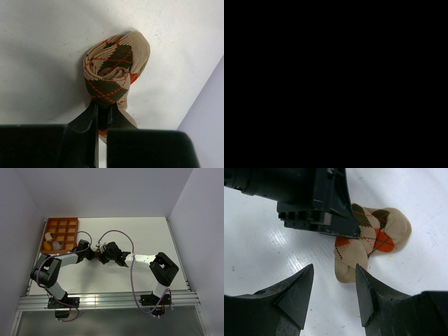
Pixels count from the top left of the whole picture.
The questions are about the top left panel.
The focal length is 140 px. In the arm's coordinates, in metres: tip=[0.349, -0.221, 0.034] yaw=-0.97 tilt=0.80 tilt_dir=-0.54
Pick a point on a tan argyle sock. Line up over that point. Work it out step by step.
Tan argyle sock: at (112, 66)
Where the gripper would land: (91, 90)
Gap right in the picture ~ 0.015 m
Gap up in the picture ~ 0.033 m
Picture right, in the arm's axes = (cos(yaw), sin(yaw)) = (cos(-0.97), sin(-0.97)) = (0.565, -0.825)
Picture up, in the arm's axes = (-sin(yaw), cos(yaw)) = (0.825, 0.565)
Move = gap right * picture right + gap up * picture up = 0.015 * (0.565, -0.825) + 0.033 * (0.825, 0.565) = (0.036, 0.006) m
Goal = tip + move = (0.349, -0.221) + (0.036, 0.006) = (0.385, -0.215) m
Length of the move = sqrt(0.036**2 + 0.006**2) = 0.036 m
Already lined up (within 0.02 m)? 0.036 >= 0.02, so no
